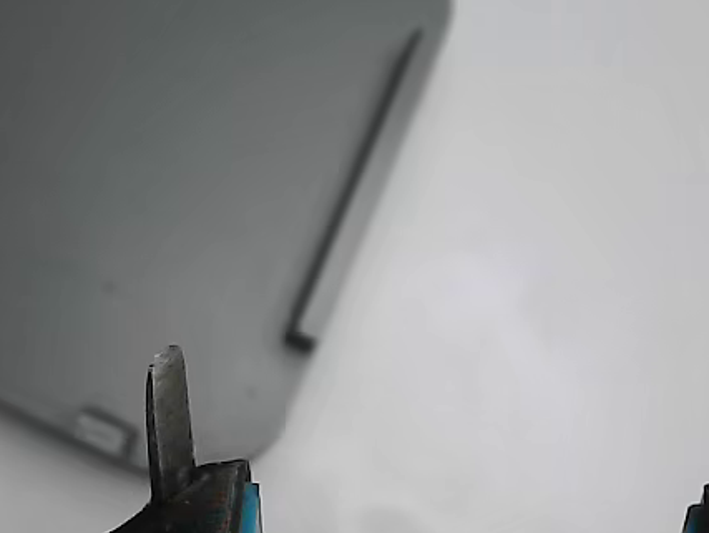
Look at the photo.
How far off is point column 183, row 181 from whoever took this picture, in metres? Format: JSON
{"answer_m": 0.289}

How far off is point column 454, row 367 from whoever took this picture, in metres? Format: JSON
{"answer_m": 0.336}

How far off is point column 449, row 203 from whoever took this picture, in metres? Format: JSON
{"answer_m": 0.348}

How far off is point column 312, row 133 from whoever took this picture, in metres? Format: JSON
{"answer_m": 0.294}

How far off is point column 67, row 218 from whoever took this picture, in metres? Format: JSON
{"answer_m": 0.283}

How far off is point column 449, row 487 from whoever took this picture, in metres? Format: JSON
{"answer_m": 0.328}

